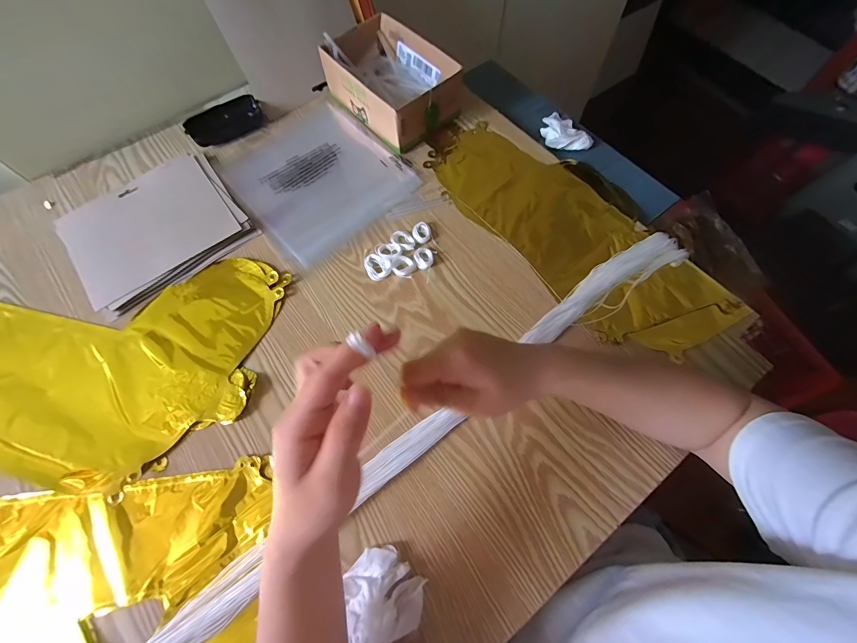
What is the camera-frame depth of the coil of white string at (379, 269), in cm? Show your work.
Edges: (364, 266), (391, 266)
True size across the view ~ 3.3 cm
Size in the image = 391 - 364 = 27 px
Focal length ~ 360 px
Depth = focal length * true size / size in the image = 360 * 3.3 / 27 = 44.0 cm
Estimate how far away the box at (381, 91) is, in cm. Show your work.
Edges: (345, 31), (448, 119)
True size across the view ~ 20.1 cm
Size in the image = sqrt((448 - 345)**2 + (119 - 31)**2) = 135 px
Depth = focal length * true size / size in the image = 360 * 20.1 / 135 = 53.6 cm
